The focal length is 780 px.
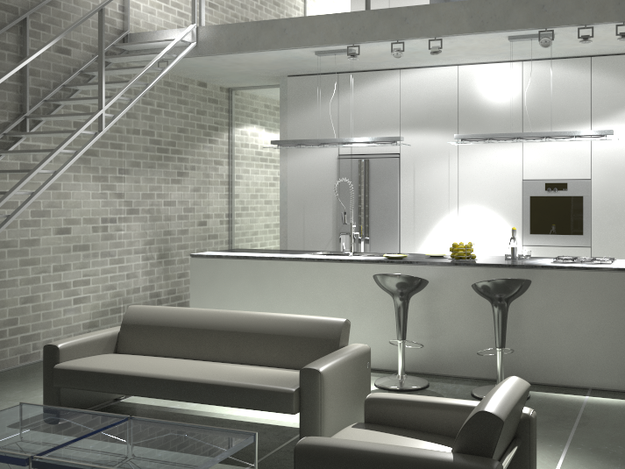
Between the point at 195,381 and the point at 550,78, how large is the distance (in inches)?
202

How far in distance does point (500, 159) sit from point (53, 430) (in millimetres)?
5502

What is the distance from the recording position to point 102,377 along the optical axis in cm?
516

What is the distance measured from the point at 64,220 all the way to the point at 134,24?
2385 mm

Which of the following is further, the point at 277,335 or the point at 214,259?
the point at 214,259

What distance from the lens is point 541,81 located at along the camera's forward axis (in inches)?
316

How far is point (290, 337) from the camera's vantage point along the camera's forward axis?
210 inches

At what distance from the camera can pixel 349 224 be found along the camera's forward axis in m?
8.97

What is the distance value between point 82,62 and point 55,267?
2.06 metres

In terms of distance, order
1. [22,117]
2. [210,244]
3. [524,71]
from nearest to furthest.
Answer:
[22,117] < [524,71] < [210,244]

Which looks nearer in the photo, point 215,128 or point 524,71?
point 524,71

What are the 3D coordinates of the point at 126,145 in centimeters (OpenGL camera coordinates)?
(-201, 96, -850)

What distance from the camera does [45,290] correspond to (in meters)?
7.49

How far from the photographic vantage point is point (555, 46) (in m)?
7.39

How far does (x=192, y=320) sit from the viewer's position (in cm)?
571

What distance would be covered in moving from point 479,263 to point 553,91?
2.55m

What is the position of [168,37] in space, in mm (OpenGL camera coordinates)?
(-1511, 2076, -8176)

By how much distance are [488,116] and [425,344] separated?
9.43 feet

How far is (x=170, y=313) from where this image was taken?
5.82 m

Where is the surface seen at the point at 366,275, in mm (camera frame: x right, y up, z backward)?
(484, -365, -6914)

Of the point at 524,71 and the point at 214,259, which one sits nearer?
the point at 214,259

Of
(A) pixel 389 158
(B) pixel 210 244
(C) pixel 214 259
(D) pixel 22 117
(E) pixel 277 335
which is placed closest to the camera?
(E) pixel 277 335

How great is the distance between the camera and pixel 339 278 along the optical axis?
7028 mm
